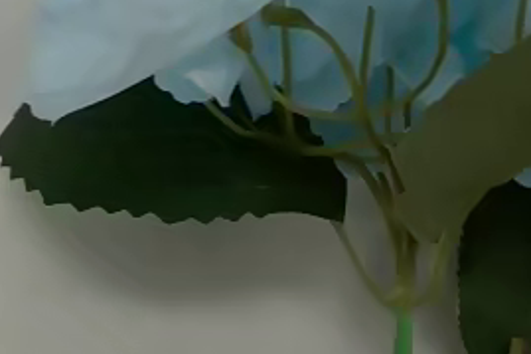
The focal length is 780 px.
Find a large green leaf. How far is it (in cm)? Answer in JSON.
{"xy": [141, 149], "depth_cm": 16.3}
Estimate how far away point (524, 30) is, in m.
0.149
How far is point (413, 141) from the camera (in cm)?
14.5
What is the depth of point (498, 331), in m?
0.206
